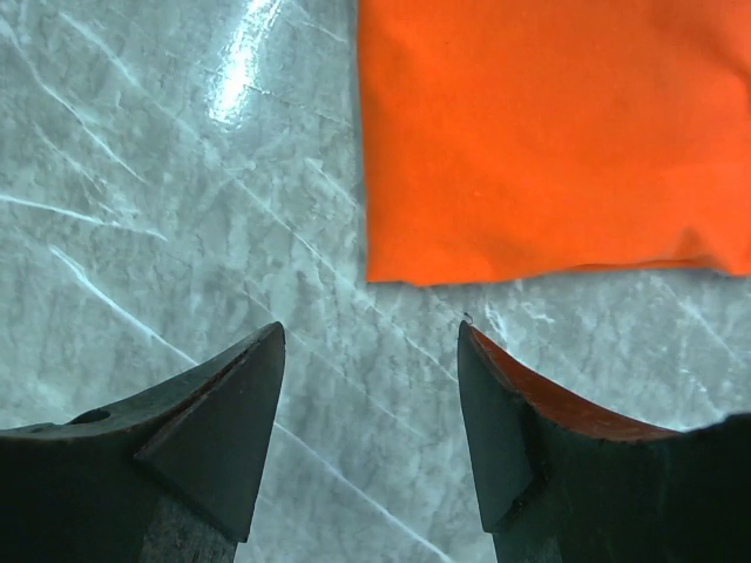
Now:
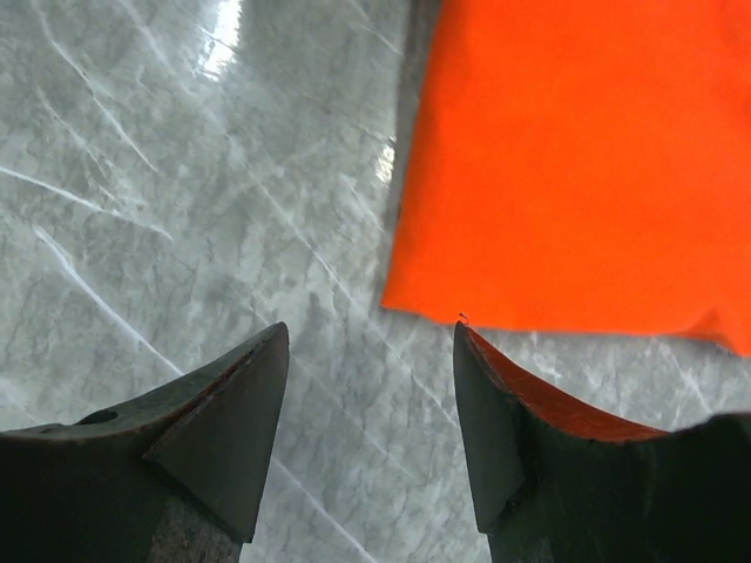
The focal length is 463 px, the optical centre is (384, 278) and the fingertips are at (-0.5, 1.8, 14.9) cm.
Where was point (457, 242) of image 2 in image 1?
[421, 203]
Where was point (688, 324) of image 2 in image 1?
[671, 249]
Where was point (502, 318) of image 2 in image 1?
[483, 271]
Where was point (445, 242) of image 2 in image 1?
[410, 205]
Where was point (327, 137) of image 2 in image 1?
[290, 127]
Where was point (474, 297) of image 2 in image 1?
[450, 255]
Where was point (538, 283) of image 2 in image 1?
[507, 229]
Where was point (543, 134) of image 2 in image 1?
[486, 93]
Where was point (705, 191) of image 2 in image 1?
[662, 118]
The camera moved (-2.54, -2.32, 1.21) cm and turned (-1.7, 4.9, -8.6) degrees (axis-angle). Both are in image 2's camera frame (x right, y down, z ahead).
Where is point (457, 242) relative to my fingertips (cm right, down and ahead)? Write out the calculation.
Match in image 1: (421, 203)
Lens distortion: small
Without the rotation = (421, 203) rotated by (1.7, -4.9, 8.6) degrees = (393, 193)
Shift in x = 393 - 457 = -64 px
Pixels from centre = 393 - 384 = 9 px
Depth = (focal length · move right - pixels from centre · move ahead) / shift = (463 · (-2.54) - 9 · 1.21) / (-64) = (-1176.02 - 10.89) / (-64) = -1186.91 / (-64) = 18.5 cm
Right of the camera = (x - centre x) · depth / focal length = (457 - 384) · 18.5 / 463 = 2.9 cm
Down from the camera = (y - centre y) · depth / focal length = (242 - 278) · 18.5 / 463 = -1.4 cm
Offset = (right, down, depth) - fingertips = (2.9, -1.4, 18.5) - (-0.5, 1.8, 14.9) = (3.4, -3.2, 3.6) cm
Between the fingers? no
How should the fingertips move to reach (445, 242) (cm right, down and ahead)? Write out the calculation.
Match in image 1: (410, 205)
Lens distortion: small
Without the rotation = (410, 205) rotated by (1.7, -4.9, 8.6) degrees = (382, 193)
Shift in x = 382 - 445 = -63 px
Pixels from centre = 382 - 384 = -2 px
Depth = (focal length · move right - pixels from centre · move ahead) / shift = (463 · (-2.54) - (-2) · 1.21) / (-63) = (-1176.02 - (-2.42)) / (-63) = -1173.6 / (-63) = 18.6 cm
Right of the camera = (x - centre x) · depth / focal length = (445 - 384) · 18.6 / 463 = 2.5 cm
Down from the camera = (y - centre y) · depth / focal length = (242 - 278) · 18.6 / 463 = -1.4 cm
Offset = (right, down, depth) - fingertips = (2.5, -1.4, 18.6) - (-0.5, 1.8, 14.9) = (3.0, -3.2, 3.7) cm
Between the fingers? no
